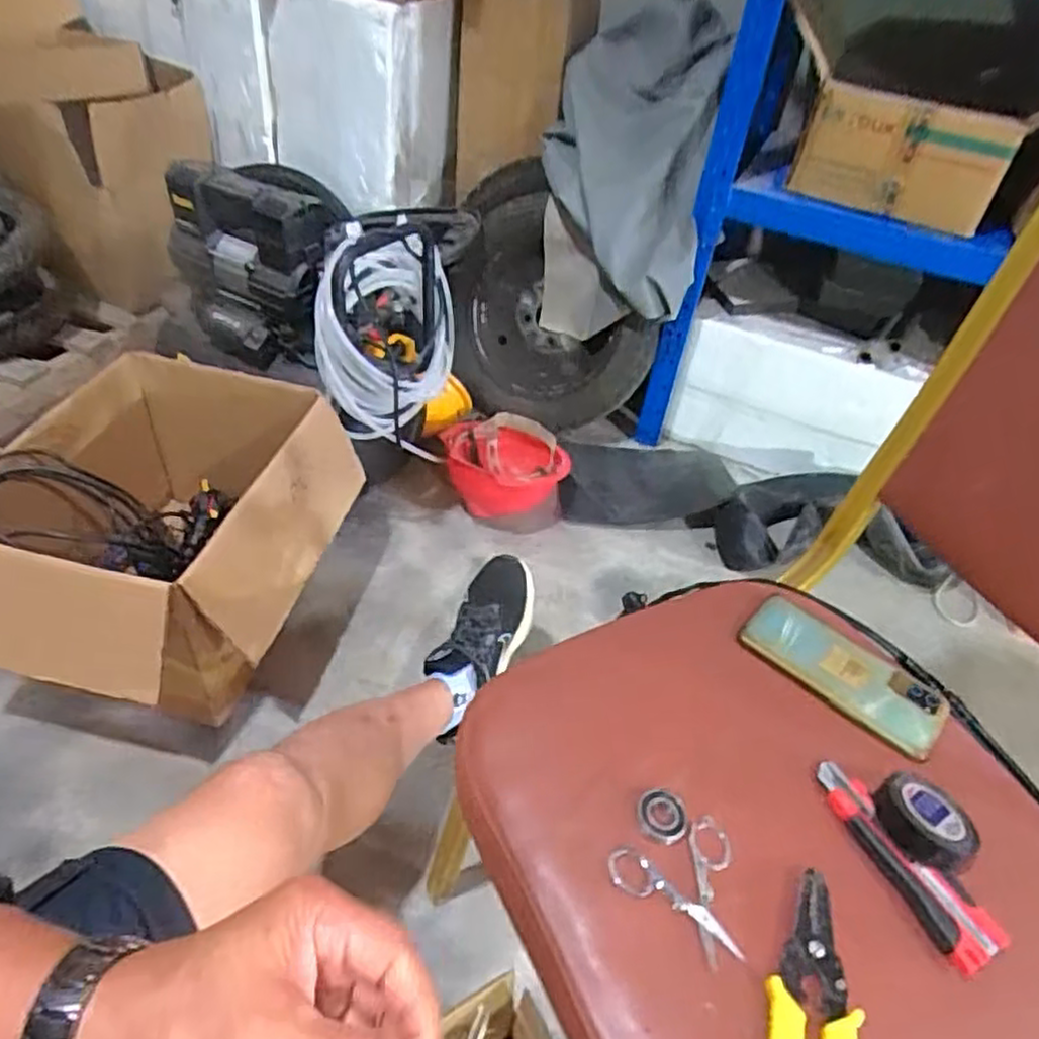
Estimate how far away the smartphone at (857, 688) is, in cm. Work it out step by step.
Edges: (754, 613), (940, 737)
Physical span parallel to the image plane ≈ 18.4 cm
Span in the image = sqrt((940 - 754)^2 + (737 - 613)^2) = 224 px
Focal length ≈ 730 px
Depth = focal length * physical span / span in the image = 730 * 18.4 / 224 = 60.0 cm
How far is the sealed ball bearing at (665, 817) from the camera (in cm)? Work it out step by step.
Edges: (663, 789), (663, 844)
Physical span parallel to the image plane ≈ 3.7 cm
Span in the image = 844 - 789 = 55 px
Depth = focal length * physical span / span in the image = 730 * 3.7 / 55 = 49.1 cm
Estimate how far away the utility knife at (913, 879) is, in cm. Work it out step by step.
Edges: (816, 768), (991, 961)
Physical span parallel to the image plane ≈ 17.4 cm
Span in the image = sqrt((991 - 816)^2 + (961 - 768)^2) = 261 px
Depth = focal length * physical span / span in the image = 730 * 17.4 / 261 = 48.7 cm
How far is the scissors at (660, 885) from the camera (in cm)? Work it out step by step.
Edges: (691, 825), (716, 964)
Physical span parallel to the image plane ≈ 8.8 cm
Span in the image = sqrt((716 - 691)^2 + (964 - 825)^2) = 141 px
Depth = focal length * physical span / span in the image = 730 * 8.8 / 141 = 45.6 cm
